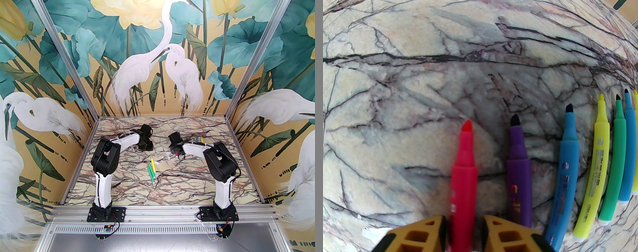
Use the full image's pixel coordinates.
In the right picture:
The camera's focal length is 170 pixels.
**Question:** left or right to line up w/ the purple pen near column 518, row 167?
**Answer:** The purple pen near column 518, row 167? right.

**Question:** Please tell me how far I should go up or down in the tool frame to center on the purple pen near column 518, row 167.
**Answer:** Just 0.024 m up.

**Question:** Give the fingertip-relative position of the uncapped pink pen near column 464, row 167, gripper frame.
**Answer:** Go 0.002 m to the left, 0.026 m up and 0.009 m forward.

